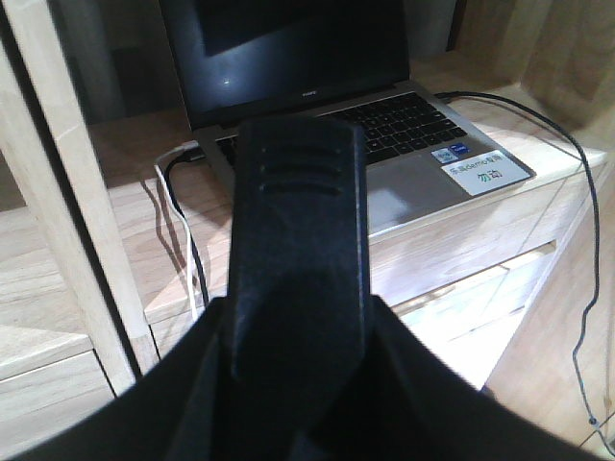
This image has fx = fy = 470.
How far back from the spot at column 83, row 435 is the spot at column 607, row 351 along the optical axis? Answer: 69.6 centimeters
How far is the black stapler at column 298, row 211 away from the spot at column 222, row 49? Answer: 47.2 centimeters
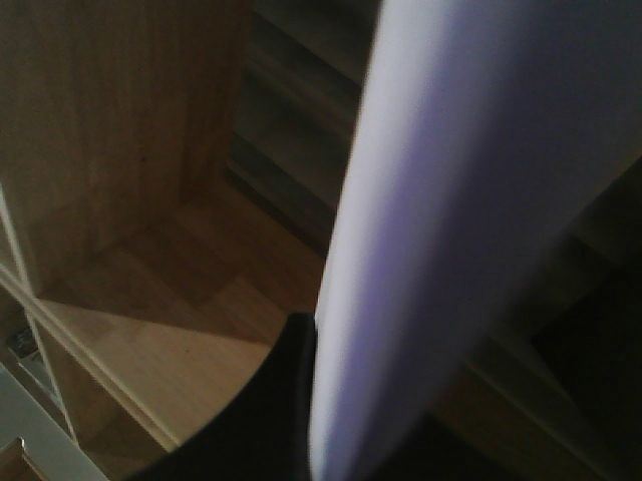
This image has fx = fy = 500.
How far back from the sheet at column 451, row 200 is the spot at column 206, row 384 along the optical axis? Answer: 50.1 centimeters
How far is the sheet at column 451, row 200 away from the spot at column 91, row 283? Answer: 61.1 centimeters
